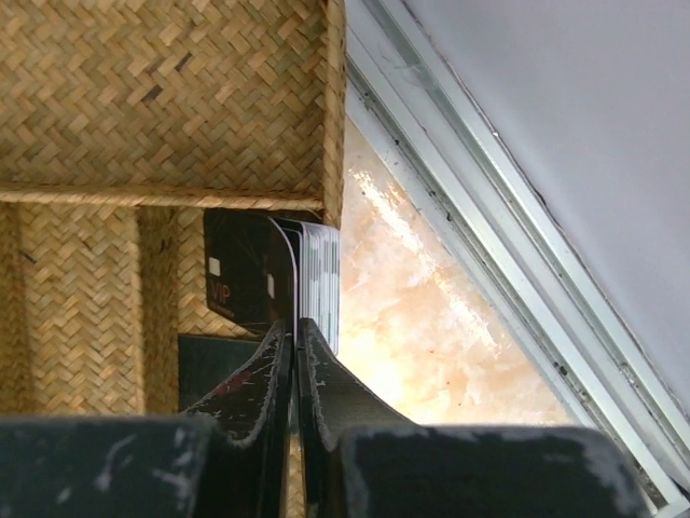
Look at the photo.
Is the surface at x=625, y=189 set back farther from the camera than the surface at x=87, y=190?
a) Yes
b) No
a)
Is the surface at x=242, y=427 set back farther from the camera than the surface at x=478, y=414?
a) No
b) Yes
a)
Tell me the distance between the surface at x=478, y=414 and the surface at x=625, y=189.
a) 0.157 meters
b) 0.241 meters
a)
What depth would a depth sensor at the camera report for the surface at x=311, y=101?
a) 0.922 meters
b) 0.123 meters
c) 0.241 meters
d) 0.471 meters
c)
